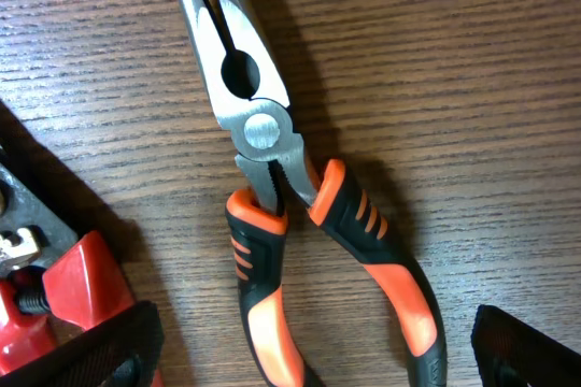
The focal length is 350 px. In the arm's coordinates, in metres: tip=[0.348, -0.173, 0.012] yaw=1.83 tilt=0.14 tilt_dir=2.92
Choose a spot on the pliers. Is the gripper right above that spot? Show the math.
Pliers: at (245, 86)
Where the gripper would land: (312, 275)
Gap right in the picture ≈ -0.017 m
Gap up in the picture ≈ 0.060 m
Picture right, in the arm's axes = (cos(yaw), sin(yaw)) = (cos(1.83), sin(1.83)) = (-0.256, 0.967)
Picture up, in the arm's axes = (-sin(yaw), cos(yaw)) = (-0.967, -0.256)
Move = gap right × picture right + gap up × picture up = -0.017 × (-0.256, 0.967) + 0.060 × (-0.967, -0.256) = (-0.054, -0.032) m
Goal = tip + move = (0.348, -0.173) + (-0.054, -0.032) = (0.294, -0.205) m
Distance to move = √((-0.054)² + (-0.032)²) = 0.063 m
Lined up (within 0.02 m)? 0.063 ≥ 0.02, so no
